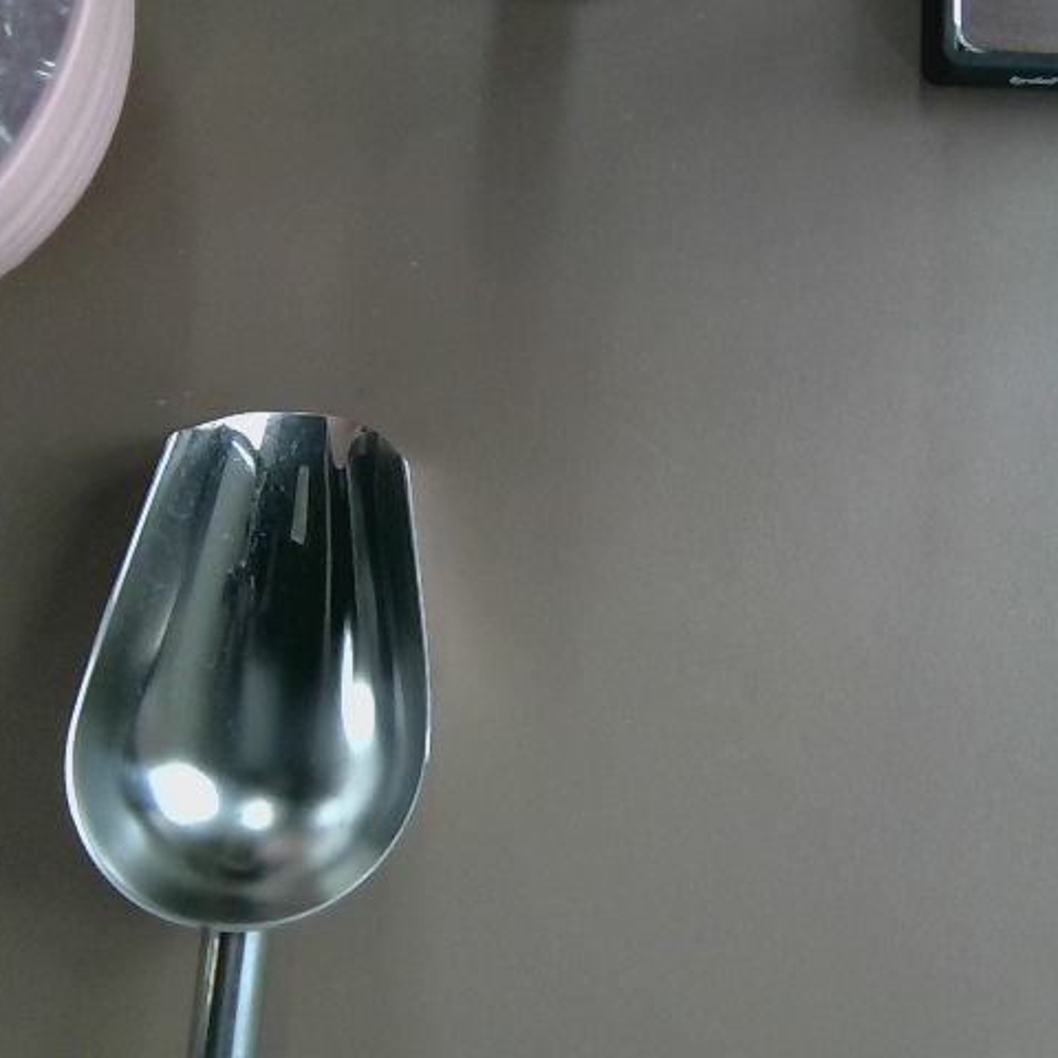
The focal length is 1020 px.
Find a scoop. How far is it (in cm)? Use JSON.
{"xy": [254, 708], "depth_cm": 29.6}
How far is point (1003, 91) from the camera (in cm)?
33.7
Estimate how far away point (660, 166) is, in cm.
32.8
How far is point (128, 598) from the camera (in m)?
0.29
